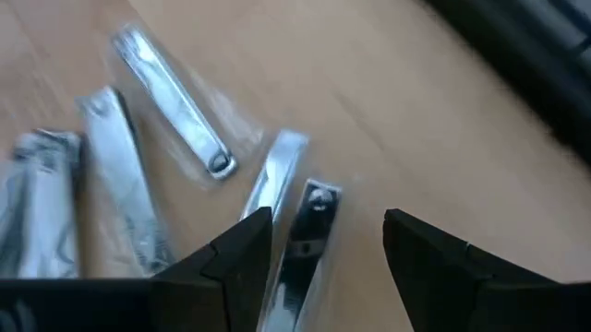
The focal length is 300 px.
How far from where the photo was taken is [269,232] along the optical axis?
3.74 inches

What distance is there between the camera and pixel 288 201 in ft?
0.421

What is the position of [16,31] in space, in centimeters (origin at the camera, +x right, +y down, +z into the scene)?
(-13.8, -6.7, 14.5)

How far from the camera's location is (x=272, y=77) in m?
0.141

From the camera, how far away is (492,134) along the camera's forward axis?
5.29 inches

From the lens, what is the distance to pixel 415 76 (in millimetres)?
141

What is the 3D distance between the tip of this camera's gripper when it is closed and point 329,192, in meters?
0.017

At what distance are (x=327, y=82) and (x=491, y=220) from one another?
9.4 centimetres

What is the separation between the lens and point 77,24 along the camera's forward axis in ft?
0.481

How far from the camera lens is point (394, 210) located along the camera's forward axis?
0.331ft

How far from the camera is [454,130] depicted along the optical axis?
135 millimetres

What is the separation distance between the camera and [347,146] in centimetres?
13.4

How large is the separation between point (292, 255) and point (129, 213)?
2.67 inches

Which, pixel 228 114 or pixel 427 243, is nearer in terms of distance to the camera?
pixel 427 243

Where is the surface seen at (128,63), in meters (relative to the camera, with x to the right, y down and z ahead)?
(-0.077, -0.048, 0.135)

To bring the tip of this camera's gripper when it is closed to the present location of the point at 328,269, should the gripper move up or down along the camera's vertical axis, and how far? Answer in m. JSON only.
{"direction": "down", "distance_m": 0.024}

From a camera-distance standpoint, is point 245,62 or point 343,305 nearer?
point 343,305

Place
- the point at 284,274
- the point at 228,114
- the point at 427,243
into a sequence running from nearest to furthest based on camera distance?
the point at 427,243 < the point at 284,274 < the point at 228,114

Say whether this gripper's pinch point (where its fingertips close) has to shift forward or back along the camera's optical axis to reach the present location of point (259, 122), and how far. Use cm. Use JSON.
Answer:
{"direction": "forward", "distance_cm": 2.7}

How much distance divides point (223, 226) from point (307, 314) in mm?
49

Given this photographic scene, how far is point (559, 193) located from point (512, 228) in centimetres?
2.7

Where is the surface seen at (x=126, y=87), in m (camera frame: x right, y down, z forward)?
(-0.080, -0.038, 0.140)

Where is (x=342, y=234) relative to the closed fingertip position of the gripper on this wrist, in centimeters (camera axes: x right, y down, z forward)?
(0.8, 1.0, 1.6)

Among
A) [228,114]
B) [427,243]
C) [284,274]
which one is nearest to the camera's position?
[427,243]

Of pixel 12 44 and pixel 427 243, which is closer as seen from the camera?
pixel 427 243

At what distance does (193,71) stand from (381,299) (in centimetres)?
13.1

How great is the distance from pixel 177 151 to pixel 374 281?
0.331 feet
